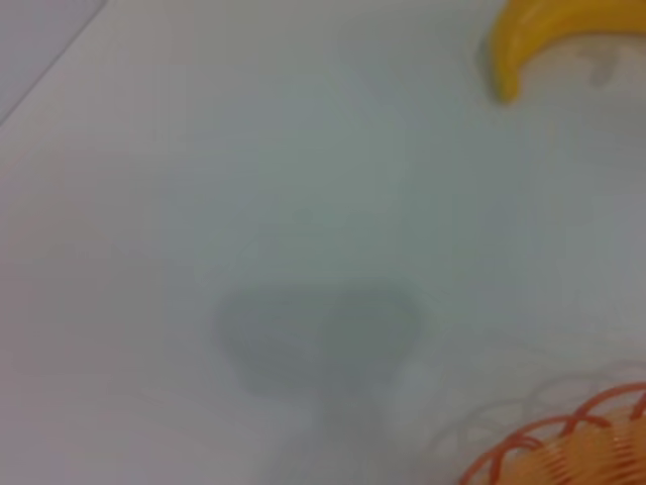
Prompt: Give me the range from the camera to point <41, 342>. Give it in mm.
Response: Maybe 355 millimeters.

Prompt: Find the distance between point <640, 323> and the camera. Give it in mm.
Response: 331 millimeters or so.

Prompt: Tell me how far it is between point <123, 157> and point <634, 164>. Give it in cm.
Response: Looks like 33.5 centimeters.

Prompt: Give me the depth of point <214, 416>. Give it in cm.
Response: The depth is 32.3 centimeters.

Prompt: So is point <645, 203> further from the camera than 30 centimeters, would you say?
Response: Yep

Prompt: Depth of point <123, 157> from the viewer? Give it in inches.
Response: Looks like 16.8 inches.

